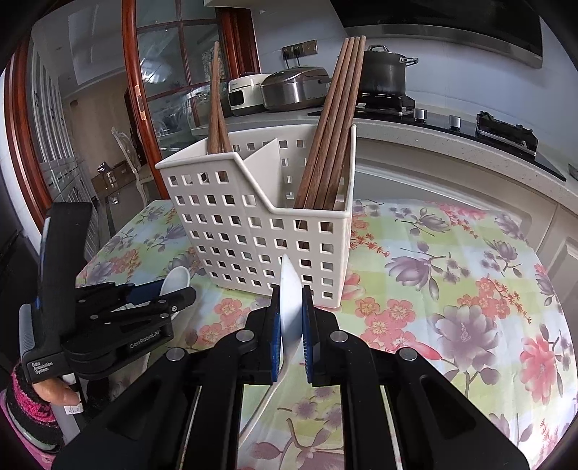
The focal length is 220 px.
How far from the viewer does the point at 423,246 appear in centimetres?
24.7

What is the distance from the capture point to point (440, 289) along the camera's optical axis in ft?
0.64

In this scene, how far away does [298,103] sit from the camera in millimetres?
837

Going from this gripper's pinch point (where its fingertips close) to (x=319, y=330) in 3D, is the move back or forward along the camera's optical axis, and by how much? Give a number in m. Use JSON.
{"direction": "back", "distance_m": 0.043}

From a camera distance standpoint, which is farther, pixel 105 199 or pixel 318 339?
pixel 105 199

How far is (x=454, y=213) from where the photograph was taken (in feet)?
0.96

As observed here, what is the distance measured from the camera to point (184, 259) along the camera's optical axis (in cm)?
28.6

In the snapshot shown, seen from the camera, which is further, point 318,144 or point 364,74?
point 364,74

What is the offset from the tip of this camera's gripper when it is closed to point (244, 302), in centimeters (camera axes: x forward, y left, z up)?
(8.9, 4.8, -2.9)

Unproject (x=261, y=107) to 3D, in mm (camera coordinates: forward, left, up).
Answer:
(1009, 149, 684)

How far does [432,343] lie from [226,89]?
1673mm

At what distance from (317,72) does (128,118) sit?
5.47 meters

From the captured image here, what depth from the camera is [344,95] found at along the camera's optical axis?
0.15 meters

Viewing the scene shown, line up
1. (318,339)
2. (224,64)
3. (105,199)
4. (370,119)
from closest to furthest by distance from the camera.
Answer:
1. (318,339)
2. (370,119)
3. (224,64)
4. (105,199)

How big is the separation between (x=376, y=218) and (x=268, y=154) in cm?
19.8

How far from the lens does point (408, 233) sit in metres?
0.27

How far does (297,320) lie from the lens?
0.11 meters

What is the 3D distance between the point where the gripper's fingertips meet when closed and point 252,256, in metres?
0.07

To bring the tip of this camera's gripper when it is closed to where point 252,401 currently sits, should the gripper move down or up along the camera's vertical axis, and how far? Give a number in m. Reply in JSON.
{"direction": "down", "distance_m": 0.089}

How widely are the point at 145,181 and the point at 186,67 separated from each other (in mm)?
1461

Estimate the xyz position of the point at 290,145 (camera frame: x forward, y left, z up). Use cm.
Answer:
(19.0, 0.0, 8.5)

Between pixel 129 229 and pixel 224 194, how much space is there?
1.278 ft

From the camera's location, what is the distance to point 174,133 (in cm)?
112.7

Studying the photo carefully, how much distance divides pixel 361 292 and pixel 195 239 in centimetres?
16.8

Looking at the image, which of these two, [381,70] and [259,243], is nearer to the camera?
[259,243]

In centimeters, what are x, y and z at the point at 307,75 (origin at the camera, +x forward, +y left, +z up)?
(77.1, -7.4, 70.4)

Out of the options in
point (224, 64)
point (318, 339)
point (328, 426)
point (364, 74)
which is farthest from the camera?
point (224, 64)
